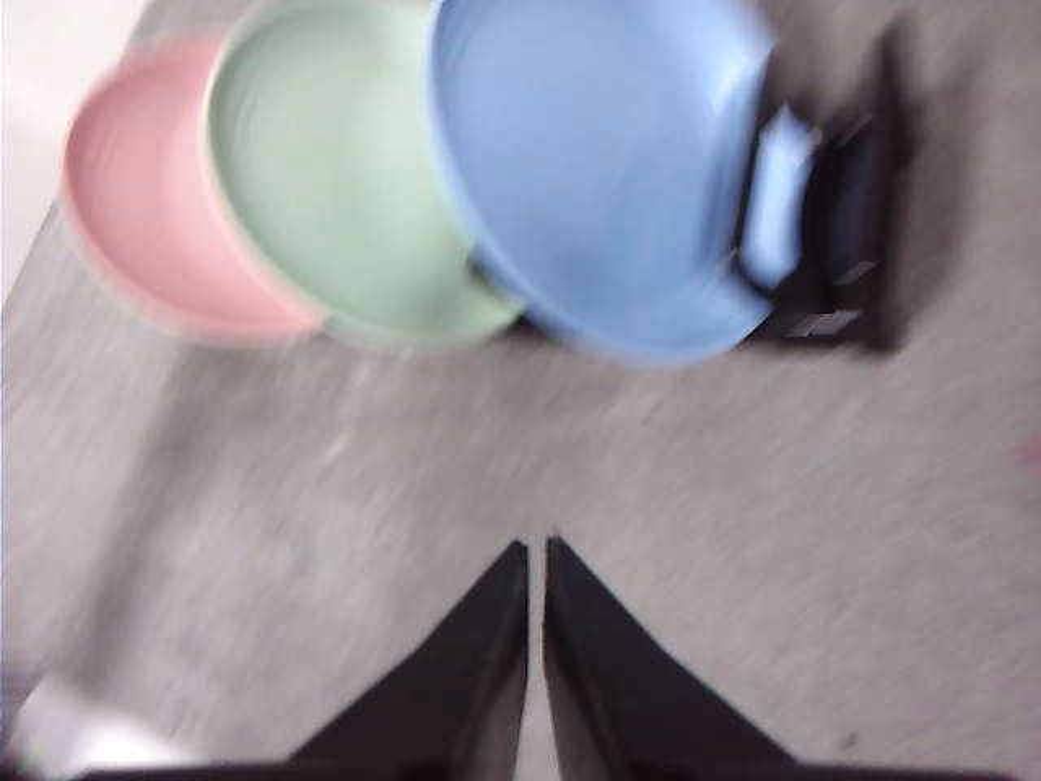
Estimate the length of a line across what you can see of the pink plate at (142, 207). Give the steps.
Real size ≈ 17.6 cm
Edges: (121, 65), (222, 340)
Size in pixels = √((222 − 121)² + (340 − 65)²) = 293 px
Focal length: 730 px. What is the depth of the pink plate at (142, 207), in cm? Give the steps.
Depth = focal length × real size ÷ size in pixels = 730 × 17.6 ÷ 293 = 43.8 cm
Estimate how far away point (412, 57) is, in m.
0.410
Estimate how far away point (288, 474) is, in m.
0.483
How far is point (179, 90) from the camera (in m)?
0.470
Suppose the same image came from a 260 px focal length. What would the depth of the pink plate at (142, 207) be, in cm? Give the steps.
Depth = focal length × real size ÷ size in pixels = 260 × 17.6 ÷ 293 = 15.6 cm
